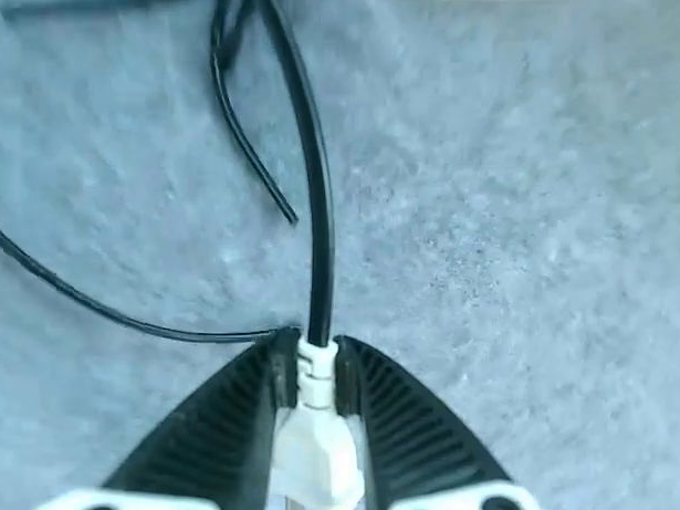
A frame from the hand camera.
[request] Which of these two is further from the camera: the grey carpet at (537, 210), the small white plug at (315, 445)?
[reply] The grey carpet.
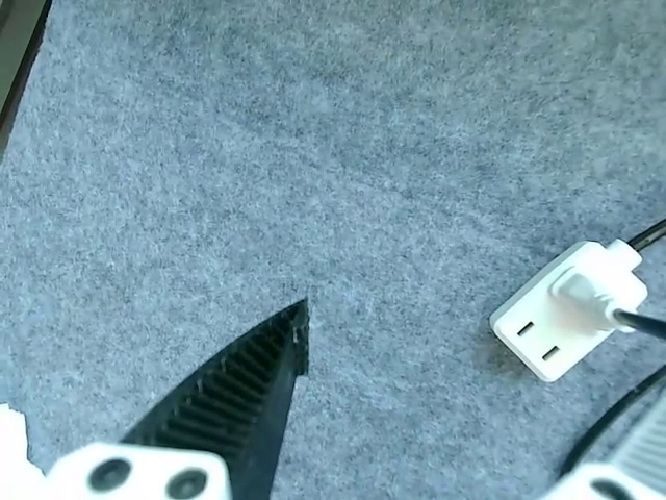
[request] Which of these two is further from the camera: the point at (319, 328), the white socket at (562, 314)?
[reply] The point at (319, 328).
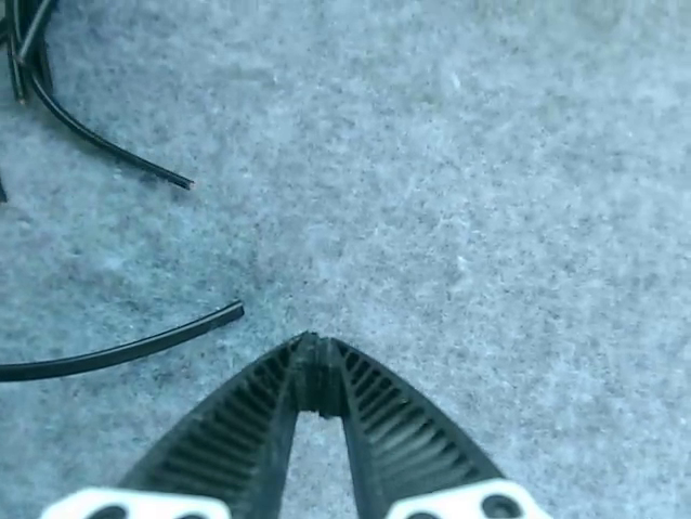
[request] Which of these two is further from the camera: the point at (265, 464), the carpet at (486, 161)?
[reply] The carpet at (486, 161).
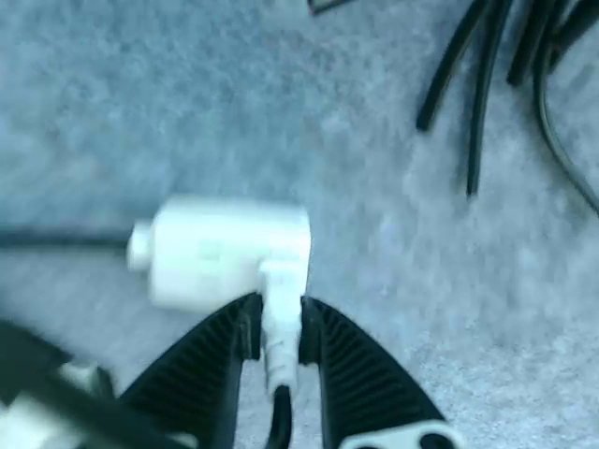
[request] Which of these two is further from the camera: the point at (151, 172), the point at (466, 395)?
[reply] The point at (466, 395).
